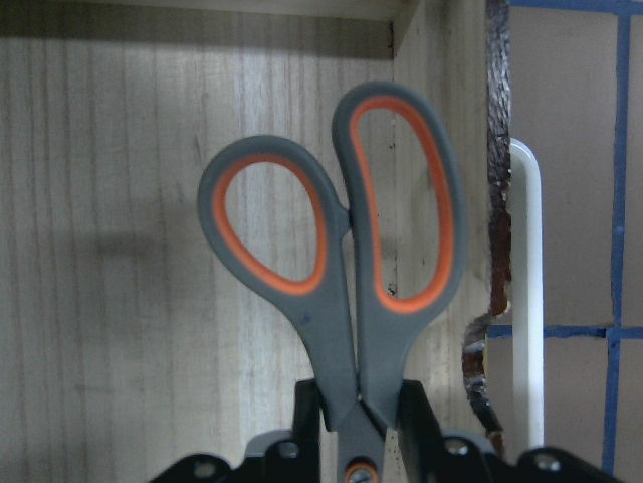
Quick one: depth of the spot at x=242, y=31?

0.206 m

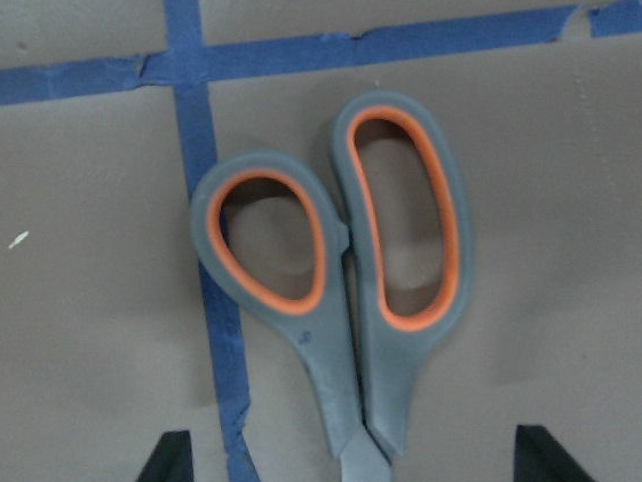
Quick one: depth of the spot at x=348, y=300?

0.160 m

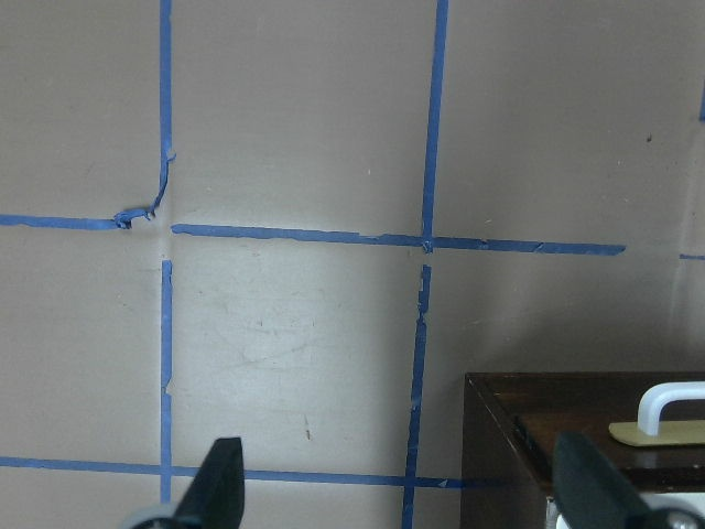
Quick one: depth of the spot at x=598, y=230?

0.470 m

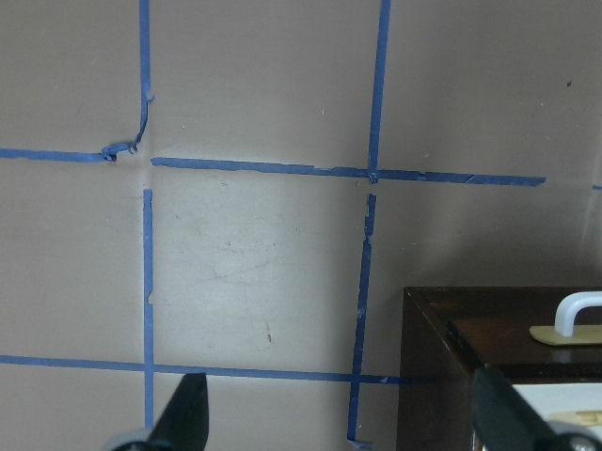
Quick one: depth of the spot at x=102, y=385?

0.509 m

